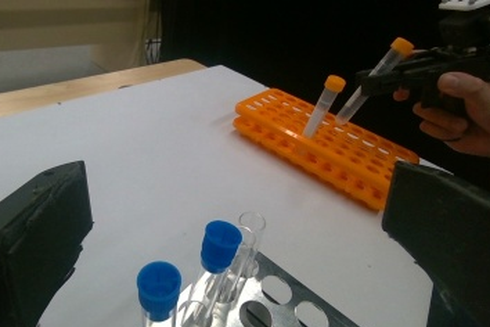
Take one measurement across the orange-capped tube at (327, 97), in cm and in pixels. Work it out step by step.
True span ≈ 8.0 cm
Opposite edges: (308, 136), (338, 77)
Apparent span = sqrt((338 - 308)^2 + (136 - 77)^2) = 66 px
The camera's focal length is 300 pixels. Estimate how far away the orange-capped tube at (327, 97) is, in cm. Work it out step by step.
Depth = focal length * true span / apparent span = 300 * 8.0 / 66 = 36.4 cm
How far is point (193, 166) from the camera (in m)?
0.380
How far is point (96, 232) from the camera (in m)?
0.274
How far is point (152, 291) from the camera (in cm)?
11.0
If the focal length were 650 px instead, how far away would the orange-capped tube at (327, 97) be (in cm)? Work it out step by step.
Depth = focal length * true span / apparent span = 650 * 8.0 / 66 = 78.8 cm
